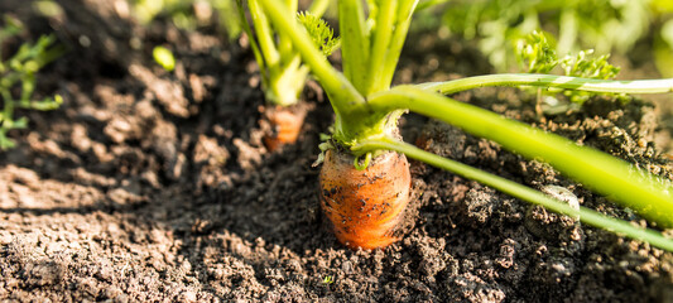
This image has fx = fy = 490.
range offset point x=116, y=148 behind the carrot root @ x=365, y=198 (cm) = 7.2
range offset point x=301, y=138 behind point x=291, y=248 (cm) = 4.0
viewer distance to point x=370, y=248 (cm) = 19.7
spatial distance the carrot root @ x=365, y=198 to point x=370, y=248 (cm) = 2.3
